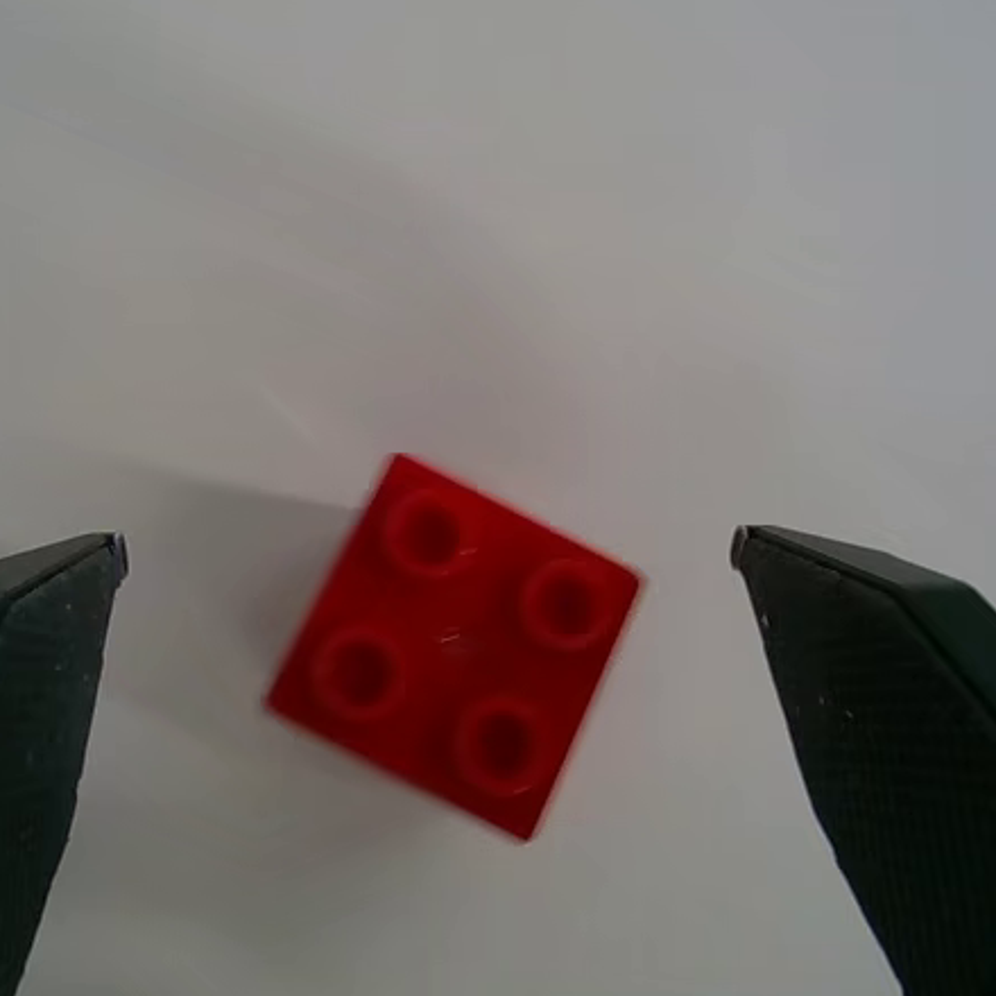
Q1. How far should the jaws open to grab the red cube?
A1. 33 mm.

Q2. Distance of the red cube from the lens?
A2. 100 mm.

